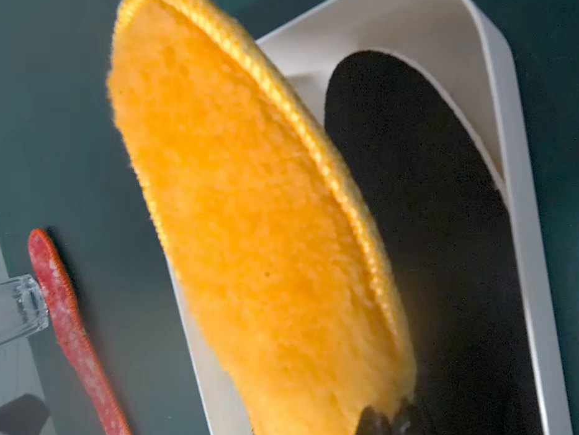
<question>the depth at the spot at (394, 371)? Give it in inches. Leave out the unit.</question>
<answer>3.4</answer>
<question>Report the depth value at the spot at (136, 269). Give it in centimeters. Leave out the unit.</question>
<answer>36.7</answer>
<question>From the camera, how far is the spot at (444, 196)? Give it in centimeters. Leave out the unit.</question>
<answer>13.5</answer>
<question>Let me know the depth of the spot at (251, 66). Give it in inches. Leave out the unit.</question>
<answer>3.5</answer>
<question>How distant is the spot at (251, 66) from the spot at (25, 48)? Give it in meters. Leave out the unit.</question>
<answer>0.435</answer>
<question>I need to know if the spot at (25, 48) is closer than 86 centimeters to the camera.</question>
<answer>Yes.</answer>
